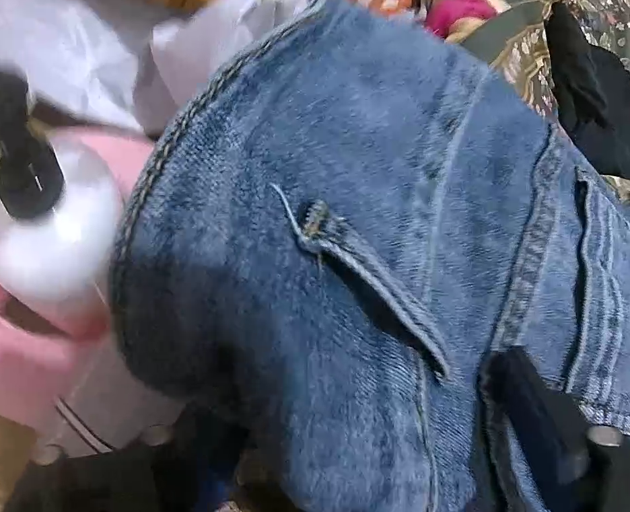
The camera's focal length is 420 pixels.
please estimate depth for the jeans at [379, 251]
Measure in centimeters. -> Roughly 9.7 centimeters.
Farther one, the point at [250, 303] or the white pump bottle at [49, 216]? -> The white pump bottle at [49, 216].
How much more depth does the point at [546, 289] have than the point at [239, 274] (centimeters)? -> Roughly 3.8 centimeters.
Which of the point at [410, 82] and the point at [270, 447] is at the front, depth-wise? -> The point at [270, 447].
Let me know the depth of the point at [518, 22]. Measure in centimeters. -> Roughly 28.7 centimeters.
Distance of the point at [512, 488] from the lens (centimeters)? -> Roughly 7.8 centimeters.
